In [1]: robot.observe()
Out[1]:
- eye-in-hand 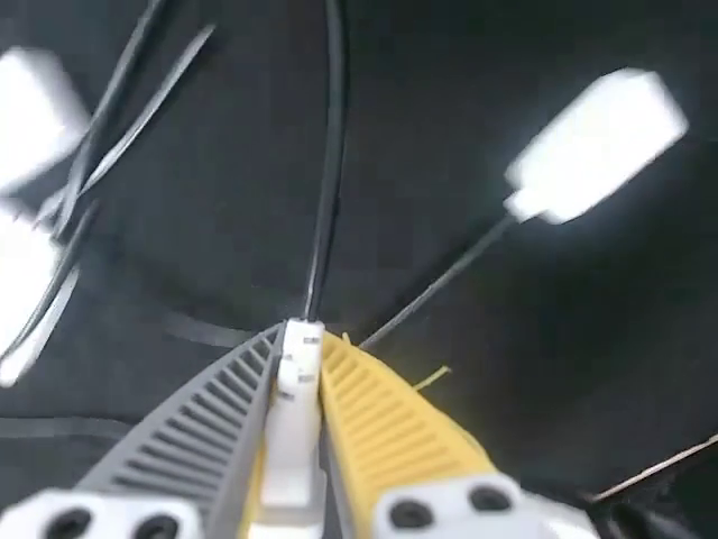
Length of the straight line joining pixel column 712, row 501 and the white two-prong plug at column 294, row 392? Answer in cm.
Around 25.9 cm.
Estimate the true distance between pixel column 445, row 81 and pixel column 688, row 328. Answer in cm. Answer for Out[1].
roughly 15.3 cm
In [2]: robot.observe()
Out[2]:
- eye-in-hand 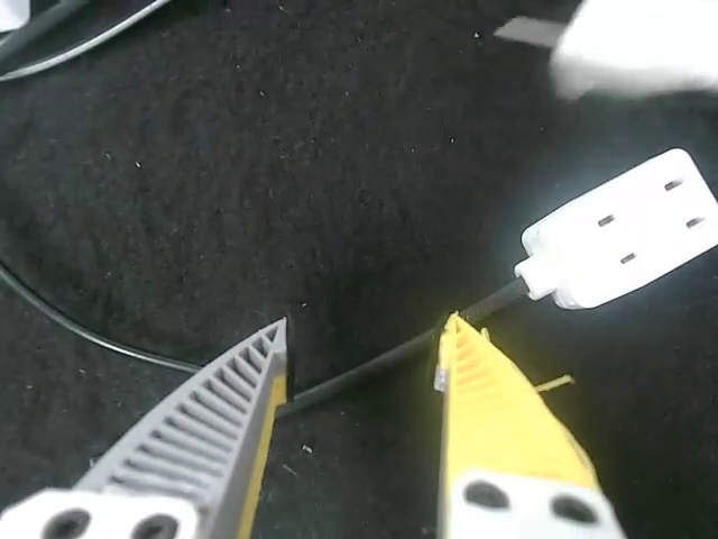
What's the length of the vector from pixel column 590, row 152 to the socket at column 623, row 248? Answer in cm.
They're about 3.8 cm apart.
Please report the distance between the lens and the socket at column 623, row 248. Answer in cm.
14.0 cm or so.
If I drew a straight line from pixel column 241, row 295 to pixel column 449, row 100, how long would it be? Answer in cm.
It's about 9.1 cm.
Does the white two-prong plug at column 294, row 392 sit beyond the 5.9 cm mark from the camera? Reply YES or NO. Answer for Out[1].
YES
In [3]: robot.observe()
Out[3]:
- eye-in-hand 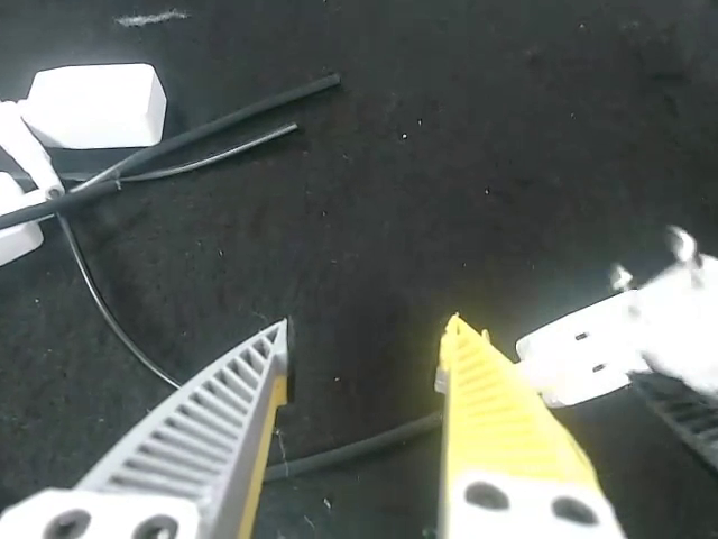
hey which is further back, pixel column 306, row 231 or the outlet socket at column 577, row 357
My answer is pixel column 306, row 231.
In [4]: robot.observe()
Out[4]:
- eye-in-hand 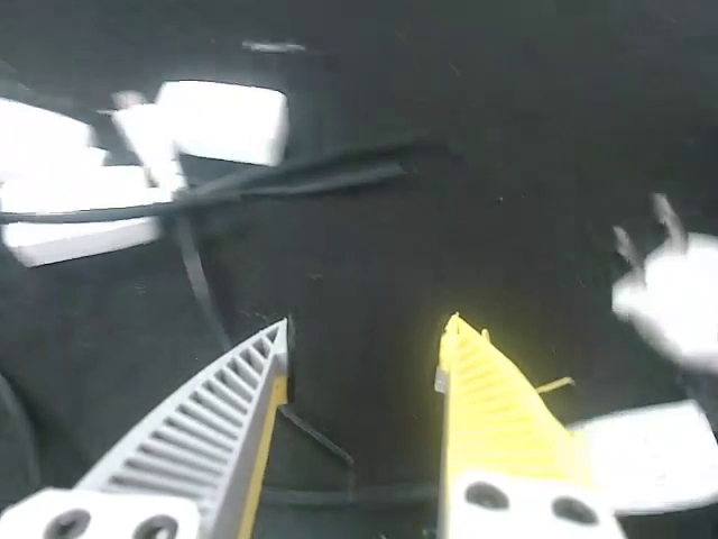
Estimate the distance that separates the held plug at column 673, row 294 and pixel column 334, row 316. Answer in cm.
About 11.7 cm.
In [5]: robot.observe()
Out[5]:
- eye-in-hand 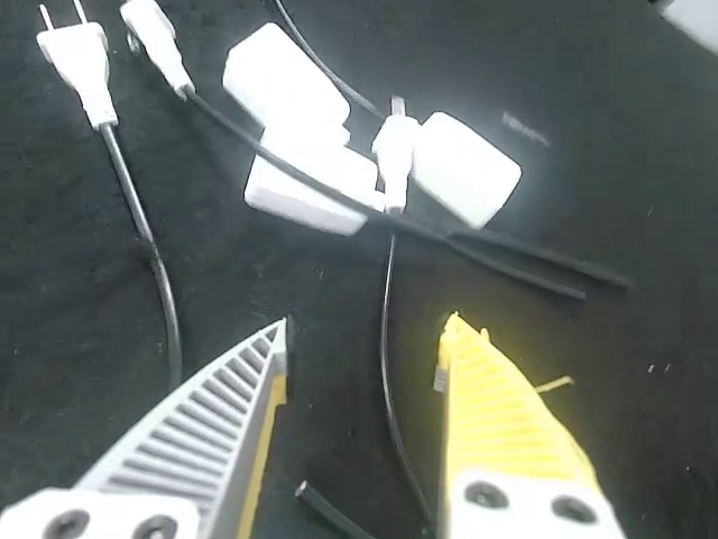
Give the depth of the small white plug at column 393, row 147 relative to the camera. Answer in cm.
I'd estimate 21.3 cm.
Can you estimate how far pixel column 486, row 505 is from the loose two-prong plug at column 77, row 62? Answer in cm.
About 20.0 cm apart.
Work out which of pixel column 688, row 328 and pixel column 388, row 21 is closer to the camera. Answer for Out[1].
The closer one is pixel column 388, row 21.
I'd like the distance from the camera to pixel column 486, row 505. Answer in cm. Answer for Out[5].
It's 7.6 cm away.
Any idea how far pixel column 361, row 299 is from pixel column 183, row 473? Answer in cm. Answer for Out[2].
approx 8.4 cm
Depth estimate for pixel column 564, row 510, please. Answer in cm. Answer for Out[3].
Pixel column 564, row 510 sits about 7.0 cm away.
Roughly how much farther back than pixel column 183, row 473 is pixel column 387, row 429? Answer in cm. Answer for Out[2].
Something like 7.0 cm.
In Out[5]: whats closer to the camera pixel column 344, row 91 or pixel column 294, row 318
Pixel column 294, row 318 is nearer.
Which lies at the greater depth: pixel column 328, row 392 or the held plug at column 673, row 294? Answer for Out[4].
Pixel column 328, row 392 is the farther one.
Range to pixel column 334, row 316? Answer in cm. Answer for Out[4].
I'd say 20.5 cm.
